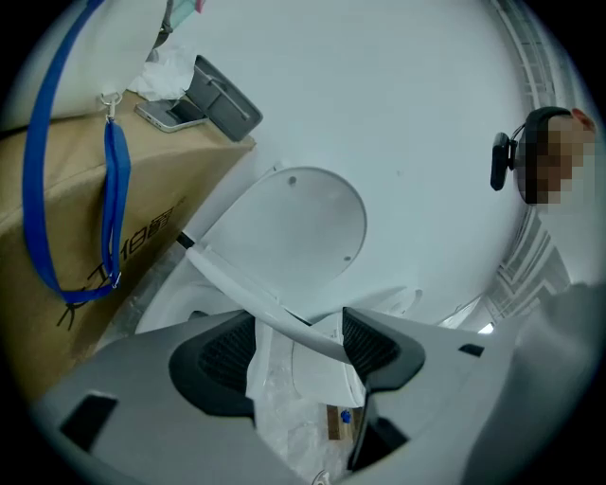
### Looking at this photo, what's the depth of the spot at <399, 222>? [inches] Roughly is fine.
I'd say 25 in.

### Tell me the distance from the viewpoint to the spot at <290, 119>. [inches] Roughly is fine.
Approximately 16 in.

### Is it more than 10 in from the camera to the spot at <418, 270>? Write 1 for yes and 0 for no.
1

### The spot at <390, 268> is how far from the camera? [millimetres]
Roughly 799 mm.

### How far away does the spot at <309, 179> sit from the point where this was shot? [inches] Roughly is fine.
It's 12 in away.

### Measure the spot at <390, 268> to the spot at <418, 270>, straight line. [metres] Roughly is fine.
0.27 m or so.

